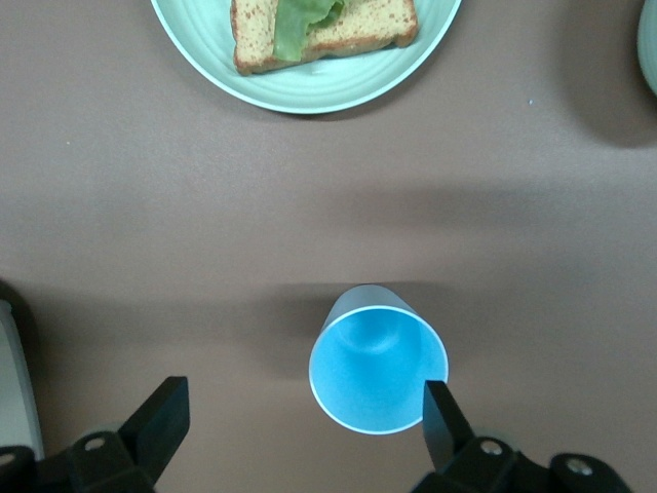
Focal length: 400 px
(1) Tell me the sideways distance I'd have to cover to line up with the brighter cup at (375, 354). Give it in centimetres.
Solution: Roughly 4.3 centimetres to the right.
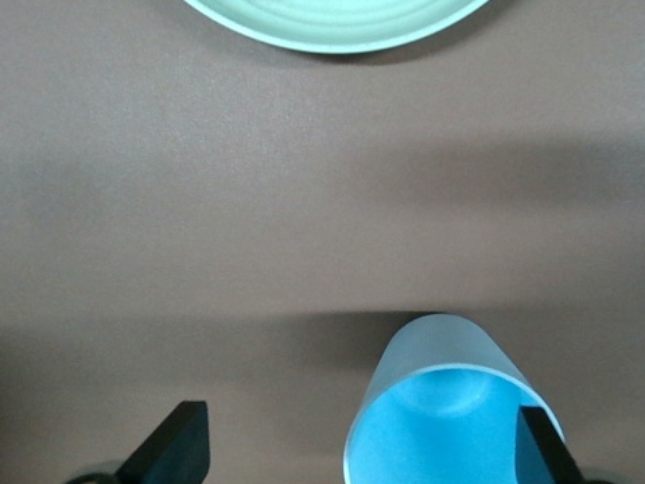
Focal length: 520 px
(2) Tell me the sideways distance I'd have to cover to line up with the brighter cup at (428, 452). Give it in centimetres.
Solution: Roughly 2.5 centimetres to the right.
